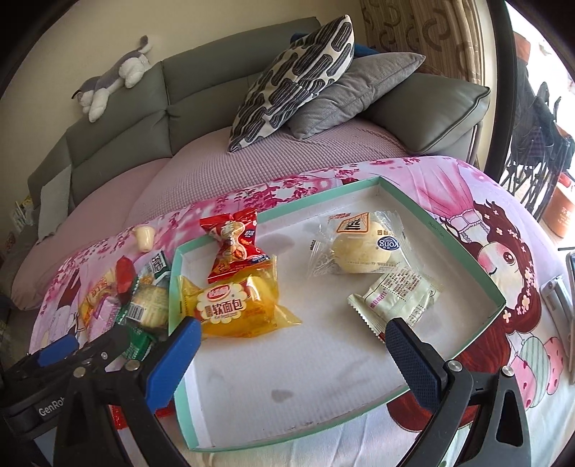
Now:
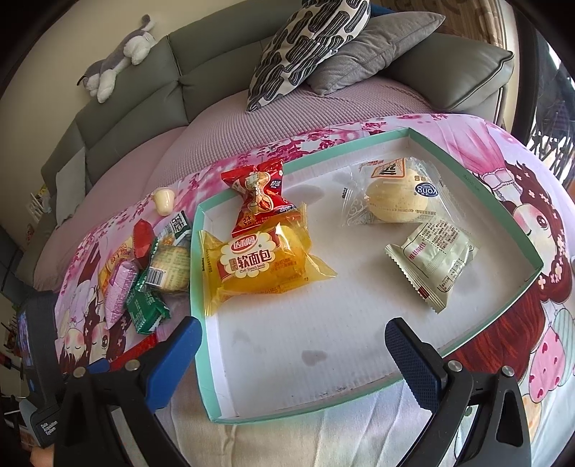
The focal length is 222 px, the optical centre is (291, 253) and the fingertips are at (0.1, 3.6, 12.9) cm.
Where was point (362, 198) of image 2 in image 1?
[327, 252]
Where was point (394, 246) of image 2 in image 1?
[356, 296]
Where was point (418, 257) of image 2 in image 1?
[378, 306]
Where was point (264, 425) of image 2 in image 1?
[238, 454]
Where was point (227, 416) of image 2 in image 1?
[204, 446]
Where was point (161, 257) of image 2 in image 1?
[142, 295]
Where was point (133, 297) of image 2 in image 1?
[115, 330]
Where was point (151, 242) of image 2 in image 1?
[132, 279]
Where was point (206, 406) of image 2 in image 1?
[185, 436]
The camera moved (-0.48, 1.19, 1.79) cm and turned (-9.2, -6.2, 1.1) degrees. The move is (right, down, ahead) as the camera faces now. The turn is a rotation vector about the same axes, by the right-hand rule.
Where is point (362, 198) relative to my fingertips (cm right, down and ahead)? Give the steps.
Match in image 1: (327, 252)
Lens distortion: too large to triangulate
Estimated depth ≈ 18.1 cm
Right of the camera ≈ 6.2 cm
Down from the camera ≈ -4.8 cm
Offset = (right, down, depth) - fingertips = (6.2, -4.8, 18.1) - (0.1, 3.6, 12.9) = (6.1, -8.4, 5.2) cm
Between the fingers? no
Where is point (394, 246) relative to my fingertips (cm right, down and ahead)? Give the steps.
Match in image 1: (356, 296)
Lens distortion: too large to triangulate
Estimated depth ≈ 15.9 cm
Right of the camera ≈ 8.0 cm
Down from the camera ≈ -0.5 cm
Offset = (right, down, depth) - fingertips = (8.0, -0.5, 15.9) - (0.1, 3.6, 12.9) = (7.9, -4.1, 3.0) cm
Between the fingers? no
